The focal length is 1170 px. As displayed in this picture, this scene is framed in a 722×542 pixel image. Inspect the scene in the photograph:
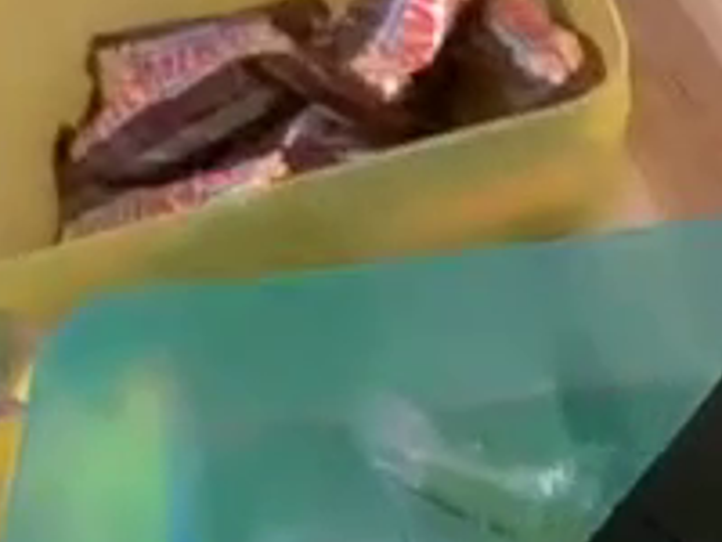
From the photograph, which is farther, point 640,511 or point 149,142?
point 149,142

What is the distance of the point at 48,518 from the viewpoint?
0.293m

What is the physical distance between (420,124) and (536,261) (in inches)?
3.44

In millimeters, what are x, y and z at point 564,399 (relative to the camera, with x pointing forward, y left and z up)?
(319, -55, -35)

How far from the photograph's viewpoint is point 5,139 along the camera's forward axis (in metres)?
0.381

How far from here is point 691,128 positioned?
0.356 m

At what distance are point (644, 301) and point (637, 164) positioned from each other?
79 millimetres

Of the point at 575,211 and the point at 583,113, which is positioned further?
the point at 575,211

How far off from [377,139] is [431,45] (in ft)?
0.105

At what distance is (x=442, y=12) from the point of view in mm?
354

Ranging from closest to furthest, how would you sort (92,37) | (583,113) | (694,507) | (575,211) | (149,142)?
(694,507)
(583,113)
(575,211)
(149,142)
(92,37)

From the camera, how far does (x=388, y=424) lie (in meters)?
0.317

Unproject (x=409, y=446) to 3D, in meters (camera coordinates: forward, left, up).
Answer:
(0.314, -0.014, -0.045)

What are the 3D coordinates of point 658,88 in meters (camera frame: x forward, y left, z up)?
(0.367, -0.095, 0.059)

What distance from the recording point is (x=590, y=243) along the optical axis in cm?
27.4

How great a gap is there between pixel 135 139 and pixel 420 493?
0.465 feet

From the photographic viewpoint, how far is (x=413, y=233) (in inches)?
13.04

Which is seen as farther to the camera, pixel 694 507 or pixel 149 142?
pixel 149 142

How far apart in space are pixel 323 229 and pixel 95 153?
0.092 m

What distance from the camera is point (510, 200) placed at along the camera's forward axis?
327mm

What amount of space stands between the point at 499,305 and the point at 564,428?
43 millimetres

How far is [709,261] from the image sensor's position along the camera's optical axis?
0.896 ft

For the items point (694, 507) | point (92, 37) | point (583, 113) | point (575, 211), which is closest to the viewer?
point (694, 507)
